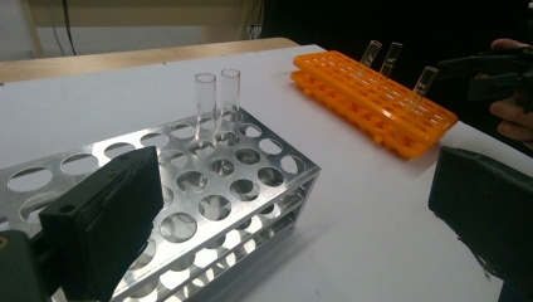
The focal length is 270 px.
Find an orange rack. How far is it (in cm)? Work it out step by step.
Pixel: (365, 97)
Edge pixels: (294, 61), (437, 140)
Size in the image = √((437 − 294)² + (140 − 61)²) = 163 px
Physical size ≈ 23.8 cm
Depth = focal length × physical size / size in the image = 270 × 23.8 / 163 = 39.4 cm
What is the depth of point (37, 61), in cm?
40.6
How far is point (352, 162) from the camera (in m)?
0.34
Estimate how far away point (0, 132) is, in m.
0.26
